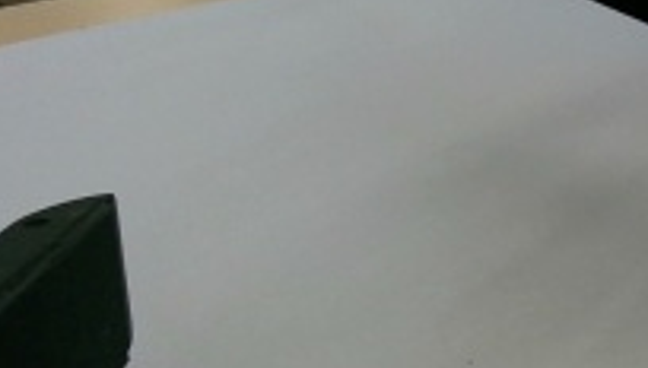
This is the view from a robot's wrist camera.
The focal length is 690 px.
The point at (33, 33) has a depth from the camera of fifty centimetres.
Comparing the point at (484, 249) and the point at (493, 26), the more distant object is the point at (493, 26).
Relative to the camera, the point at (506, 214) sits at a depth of thirty-five centimetres.
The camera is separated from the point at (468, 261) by thirty-two centimetres.
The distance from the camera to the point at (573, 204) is thirty-six centimetres.
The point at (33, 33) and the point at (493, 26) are thirty-four centimetres apart.
